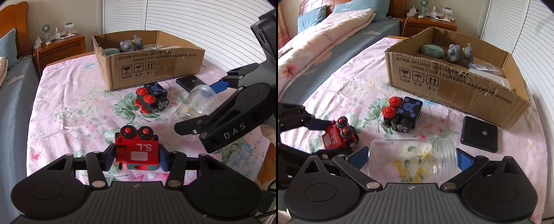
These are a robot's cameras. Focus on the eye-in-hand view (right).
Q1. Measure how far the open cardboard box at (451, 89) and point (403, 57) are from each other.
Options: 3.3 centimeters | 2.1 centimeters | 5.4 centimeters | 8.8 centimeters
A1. 8.8 centimeters

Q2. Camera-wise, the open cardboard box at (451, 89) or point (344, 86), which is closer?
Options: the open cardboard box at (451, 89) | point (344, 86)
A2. the open cardboard box at (451, 89)

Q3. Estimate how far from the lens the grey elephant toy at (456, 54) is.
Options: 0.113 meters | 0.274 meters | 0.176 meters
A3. 0.274 meters

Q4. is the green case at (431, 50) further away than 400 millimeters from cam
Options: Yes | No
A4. No

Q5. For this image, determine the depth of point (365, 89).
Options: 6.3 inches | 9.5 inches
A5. 9.5 inches

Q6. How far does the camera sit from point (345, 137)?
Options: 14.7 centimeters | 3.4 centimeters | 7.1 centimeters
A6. 14.7 centimeters

